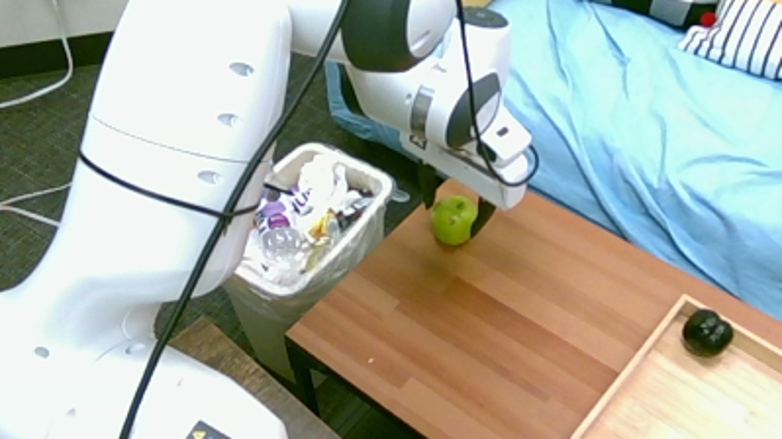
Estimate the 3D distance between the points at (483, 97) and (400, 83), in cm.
9.6
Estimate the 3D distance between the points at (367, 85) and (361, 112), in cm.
4.6
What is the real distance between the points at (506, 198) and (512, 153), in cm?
6.7
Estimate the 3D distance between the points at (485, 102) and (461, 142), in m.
0.053
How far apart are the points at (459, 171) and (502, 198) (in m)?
0.076
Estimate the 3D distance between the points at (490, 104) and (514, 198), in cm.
17.6
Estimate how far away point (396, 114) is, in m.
0.910
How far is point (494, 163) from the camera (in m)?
0.999
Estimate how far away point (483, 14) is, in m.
0.934
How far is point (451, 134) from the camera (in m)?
0.891
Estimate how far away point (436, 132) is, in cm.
89.9
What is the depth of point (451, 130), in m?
0.887
